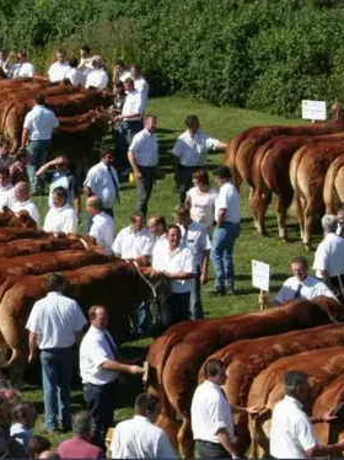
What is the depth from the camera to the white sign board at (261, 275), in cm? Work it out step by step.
Opposite edges: (260, 260), (261, 291)
True size across the view ≈ 32.1 cm
Size in pixels = √((261 − 260)² + (291 − 260)²) = 31 px
Focal length ≈ 1720 px
Distance from the camera = focal length × true size / size in pixels = 1720 × 32.1 / 31 = 1781.0 cm
